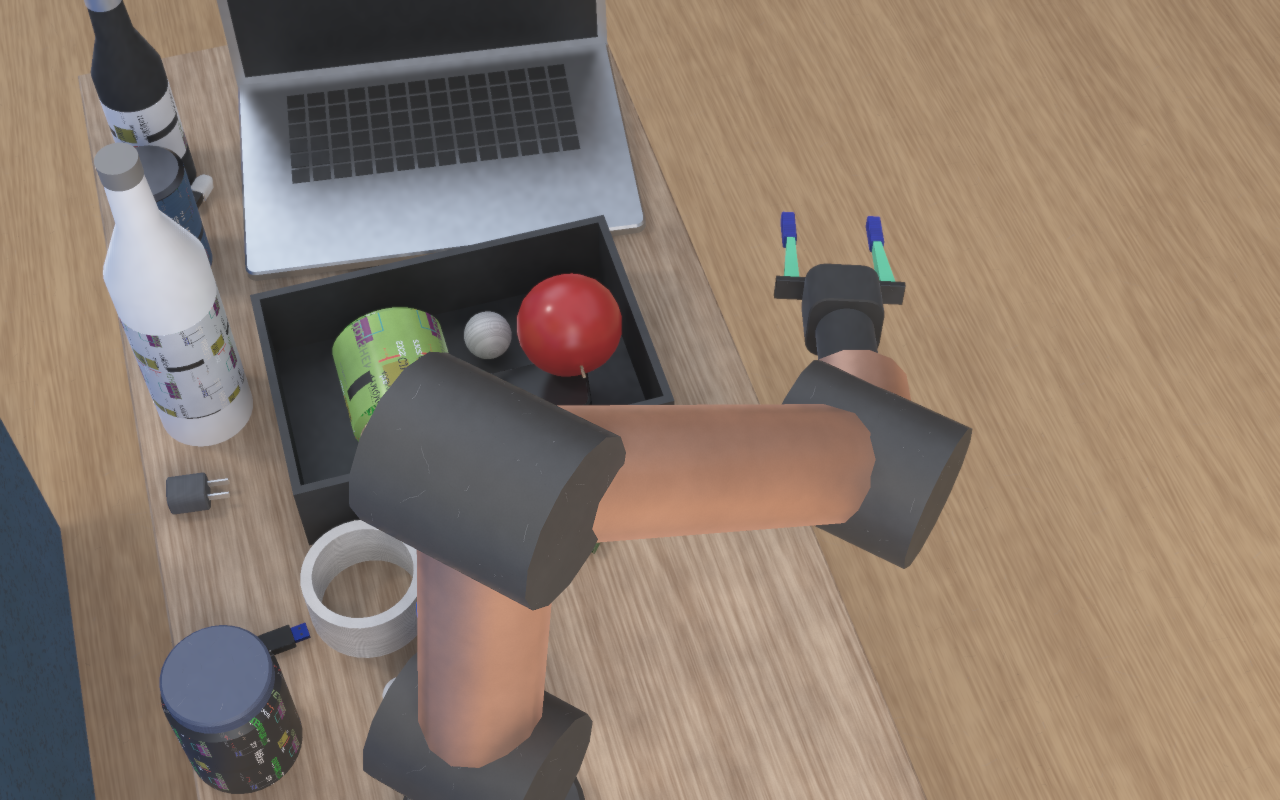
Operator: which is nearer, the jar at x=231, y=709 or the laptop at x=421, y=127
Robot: The jar
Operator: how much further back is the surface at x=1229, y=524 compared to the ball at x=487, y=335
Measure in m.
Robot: 0.82 m
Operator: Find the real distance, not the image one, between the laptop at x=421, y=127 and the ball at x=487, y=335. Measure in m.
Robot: 0.27 m
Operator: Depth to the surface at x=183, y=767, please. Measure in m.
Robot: 2.04 m
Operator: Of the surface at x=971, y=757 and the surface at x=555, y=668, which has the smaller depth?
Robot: The surface at x=555, y=668
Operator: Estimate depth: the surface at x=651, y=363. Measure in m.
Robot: 1.35 m
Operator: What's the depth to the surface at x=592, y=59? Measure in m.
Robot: 1.64 m
